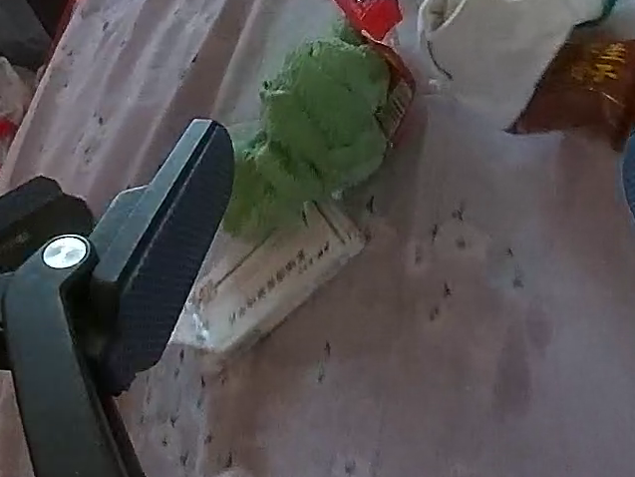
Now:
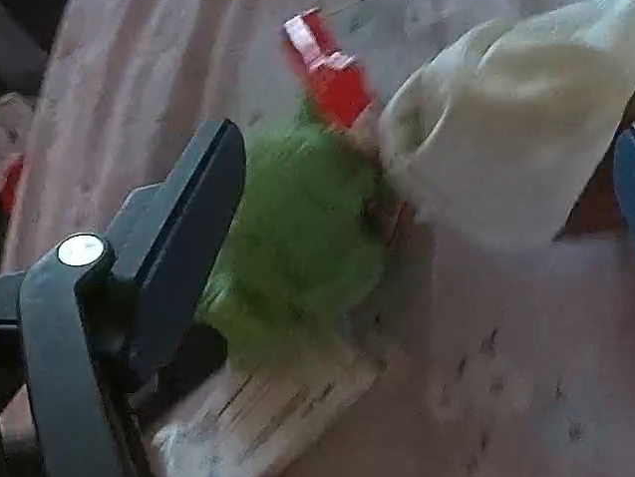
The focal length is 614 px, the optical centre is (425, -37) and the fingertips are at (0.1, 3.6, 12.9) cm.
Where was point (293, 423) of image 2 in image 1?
[285, 286]
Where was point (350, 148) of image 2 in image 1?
[376, 59]
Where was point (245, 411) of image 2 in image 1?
[244, 278]
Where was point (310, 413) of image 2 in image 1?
[301, 276]
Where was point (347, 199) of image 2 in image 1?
[369, 94]
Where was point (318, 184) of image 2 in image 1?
[352, 74]
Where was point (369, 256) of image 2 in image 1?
[376, 140]
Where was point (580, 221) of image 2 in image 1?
[536, 122]
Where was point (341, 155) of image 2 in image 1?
[370, 62]
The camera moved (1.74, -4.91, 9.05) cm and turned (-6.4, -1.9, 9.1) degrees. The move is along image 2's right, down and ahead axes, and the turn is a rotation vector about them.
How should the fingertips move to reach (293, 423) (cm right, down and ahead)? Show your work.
Same point in image 1: (285, 286)
Lens distortion: too large to triangulate
Depth by eye ≈ 18.7 cm
Right of the camera ≈ -5.2 cm
Down from the camera ≈ 18.1 cm
Offset = (right, down, depth) - fingertips = (-5.2, 18.1, 18.7) - (0.1, 3.6, 12.9) = (-5.3, 14.5, 5.8) cm
Would the fingertips close on that exact spot? no
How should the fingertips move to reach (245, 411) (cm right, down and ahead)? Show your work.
Same point in image 1: (244, 278)
Lens distortion: too large to triangulate
Depth by eye ≈ 20.2 cm
Right of the camera ≈ -7.7 cm
Down from the camera ≈ 19.2 cm
Offset = (right, down, depth) - fingertips = (-7.7, 19.2, 20.2) - (0.1, 3.6, 12.9) = (-7.8, 15.6, 7.3) cm
Would the fingertips close on that exact spot? no
